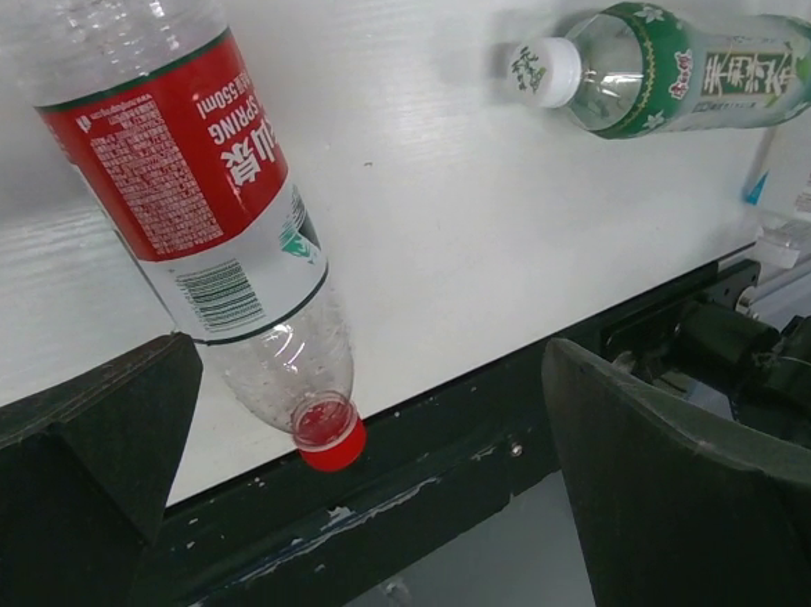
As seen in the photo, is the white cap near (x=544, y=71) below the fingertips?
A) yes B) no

B) no

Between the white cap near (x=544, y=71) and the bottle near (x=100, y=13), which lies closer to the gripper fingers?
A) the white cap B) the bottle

B) the bottle

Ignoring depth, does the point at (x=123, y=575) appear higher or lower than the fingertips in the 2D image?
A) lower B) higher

A) lower

